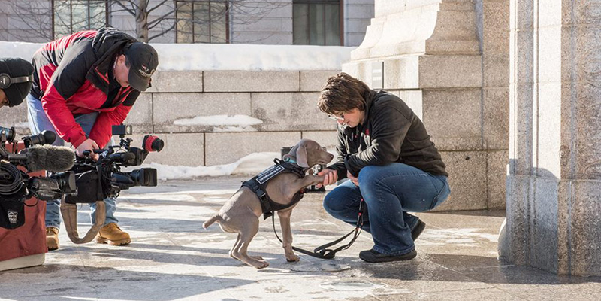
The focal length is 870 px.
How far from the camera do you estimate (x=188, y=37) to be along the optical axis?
22.3 m

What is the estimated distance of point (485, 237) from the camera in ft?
21.7

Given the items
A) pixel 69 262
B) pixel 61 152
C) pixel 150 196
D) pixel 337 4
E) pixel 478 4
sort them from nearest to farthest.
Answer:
pixel 61 152
pixel 69 262
pixel 478 4
pixel 150 196
pixel 337 4

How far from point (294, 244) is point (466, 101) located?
102 inches

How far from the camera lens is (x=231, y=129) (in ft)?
41.0

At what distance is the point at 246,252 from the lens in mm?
5449

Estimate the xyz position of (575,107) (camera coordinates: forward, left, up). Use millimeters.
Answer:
(5125, -1613, 254)

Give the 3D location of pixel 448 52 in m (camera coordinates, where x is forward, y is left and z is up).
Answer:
(7.96, -1.35, 0.90)

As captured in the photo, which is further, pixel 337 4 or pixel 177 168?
pixel 337 4

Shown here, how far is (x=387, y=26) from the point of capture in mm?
8805

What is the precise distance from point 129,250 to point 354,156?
1861 millimetres

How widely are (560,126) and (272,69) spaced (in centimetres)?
790

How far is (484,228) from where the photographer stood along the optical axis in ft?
23.1

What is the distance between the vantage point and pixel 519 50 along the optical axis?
544 cm

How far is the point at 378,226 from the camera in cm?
559

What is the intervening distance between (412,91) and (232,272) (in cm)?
328

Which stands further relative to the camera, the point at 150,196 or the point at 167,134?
the point at 167,134

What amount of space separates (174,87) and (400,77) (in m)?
4.91

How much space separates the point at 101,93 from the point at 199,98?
20.5 ft

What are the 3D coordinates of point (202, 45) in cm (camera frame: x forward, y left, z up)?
(1277, 143, 153)

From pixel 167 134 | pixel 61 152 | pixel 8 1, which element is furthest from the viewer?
pixel 8 1

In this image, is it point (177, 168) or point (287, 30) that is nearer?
point (177, 168)

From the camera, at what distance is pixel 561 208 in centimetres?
516
